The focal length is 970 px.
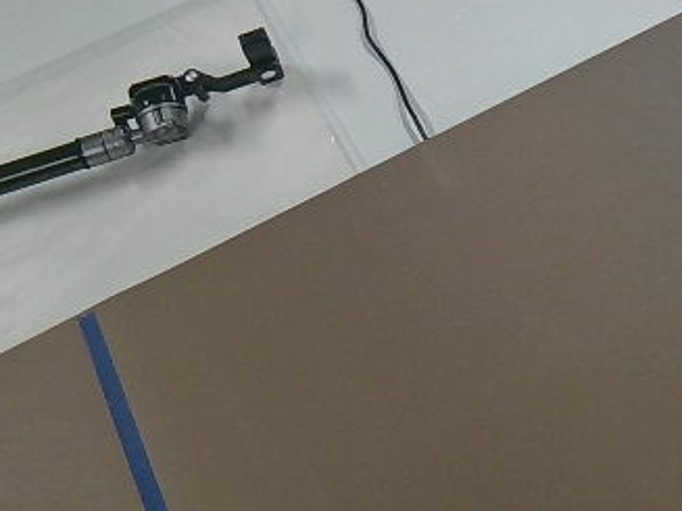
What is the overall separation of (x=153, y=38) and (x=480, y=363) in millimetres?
445

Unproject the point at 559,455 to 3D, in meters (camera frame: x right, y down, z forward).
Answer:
(0.105, 0.097, 0.459)

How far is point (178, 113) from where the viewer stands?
0.71 meters

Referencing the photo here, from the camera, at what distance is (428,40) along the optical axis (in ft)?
2.44

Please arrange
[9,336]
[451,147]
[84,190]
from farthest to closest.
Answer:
[84,190], [9,336], [451,147]

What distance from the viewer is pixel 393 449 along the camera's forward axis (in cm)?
48.0

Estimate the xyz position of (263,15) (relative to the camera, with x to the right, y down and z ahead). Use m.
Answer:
(-0.061, -0.192, 0.791)

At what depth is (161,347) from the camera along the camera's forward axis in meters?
0.54

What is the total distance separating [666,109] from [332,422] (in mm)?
259

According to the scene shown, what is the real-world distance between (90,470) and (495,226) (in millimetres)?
248

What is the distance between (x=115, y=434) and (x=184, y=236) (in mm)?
210

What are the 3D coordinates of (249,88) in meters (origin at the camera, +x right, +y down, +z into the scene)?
(-0.069, -0.128, 0.755)

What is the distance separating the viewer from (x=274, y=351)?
522 millimetres

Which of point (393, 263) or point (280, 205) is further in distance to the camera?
point (280, 205)

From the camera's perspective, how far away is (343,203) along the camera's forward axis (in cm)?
55.9

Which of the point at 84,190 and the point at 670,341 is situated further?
the point at 84,190

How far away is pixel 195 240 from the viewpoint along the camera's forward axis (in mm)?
694

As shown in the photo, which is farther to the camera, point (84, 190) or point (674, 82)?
point (84, 190)

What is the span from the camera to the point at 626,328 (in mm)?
483

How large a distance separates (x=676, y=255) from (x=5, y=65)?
0.57 metres

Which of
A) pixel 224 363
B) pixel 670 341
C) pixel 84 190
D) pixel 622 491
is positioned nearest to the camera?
pixel 622 491

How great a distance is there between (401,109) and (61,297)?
27.4cm

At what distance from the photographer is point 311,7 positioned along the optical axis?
786 mm
